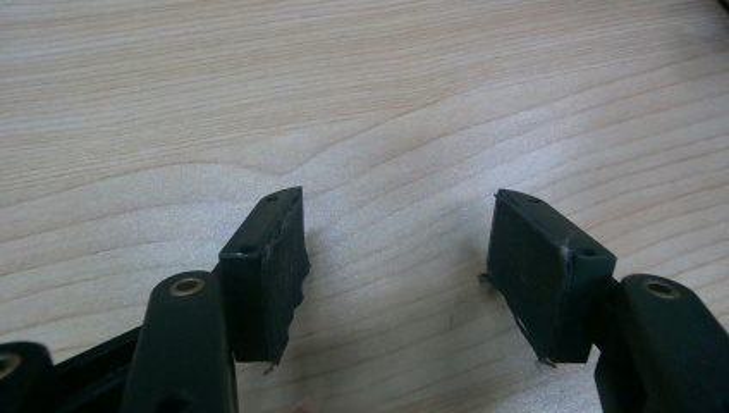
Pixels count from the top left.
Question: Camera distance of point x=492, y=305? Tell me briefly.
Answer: 4.1 inches or so.

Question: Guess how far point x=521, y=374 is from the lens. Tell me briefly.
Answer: That's 3.8 inches.

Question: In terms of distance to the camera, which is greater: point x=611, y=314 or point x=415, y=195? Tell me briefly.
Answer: Farther: point x=415, y=195

